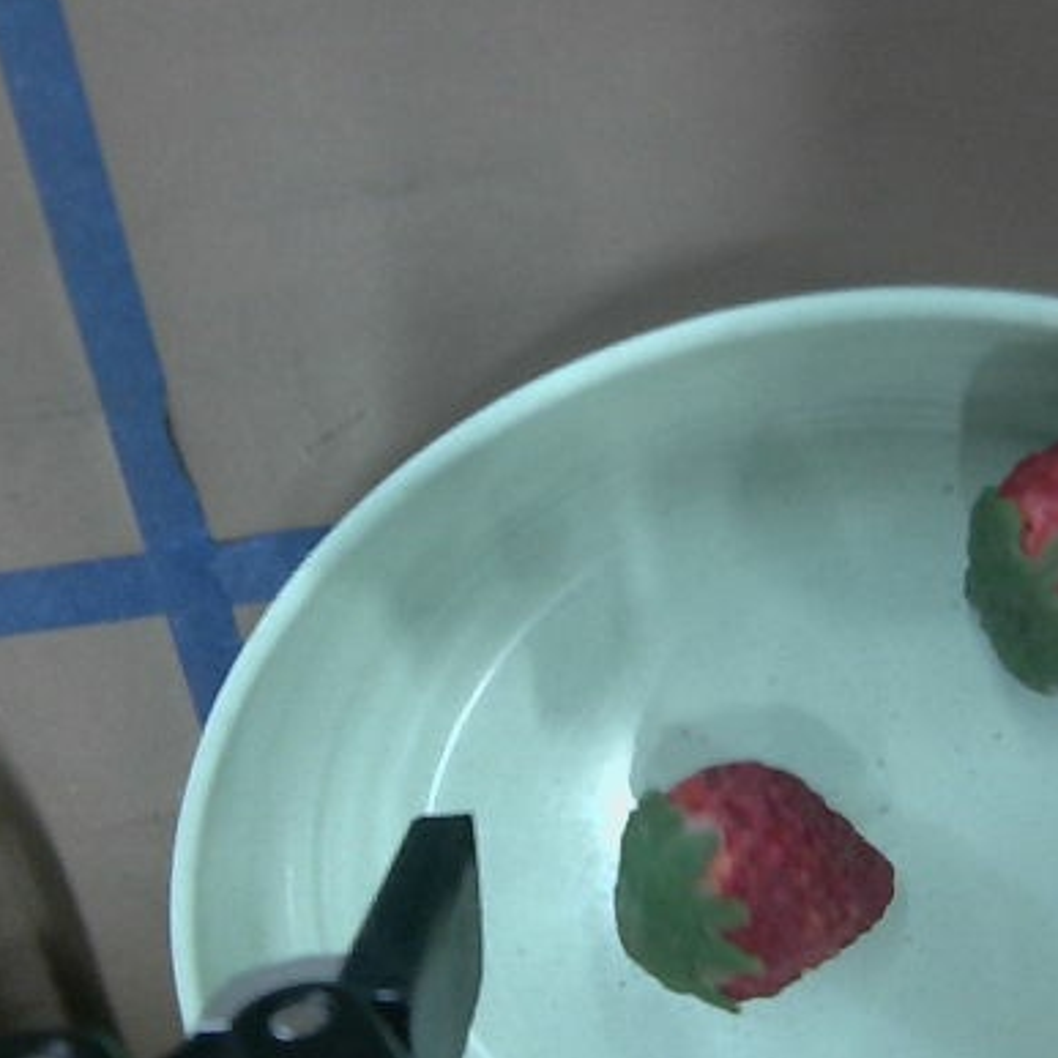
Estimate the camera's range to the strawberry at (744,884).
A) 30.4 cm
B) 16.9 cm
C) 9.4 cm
B)
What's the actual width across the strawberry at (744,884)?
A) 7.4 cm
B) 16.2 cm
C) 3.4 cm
C)
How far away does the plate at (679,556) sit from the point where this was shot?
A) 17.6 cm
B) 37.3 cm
A)
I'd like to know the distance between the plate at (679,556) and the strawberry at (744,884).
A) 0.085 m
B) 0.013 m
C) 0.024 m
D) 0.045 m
D)
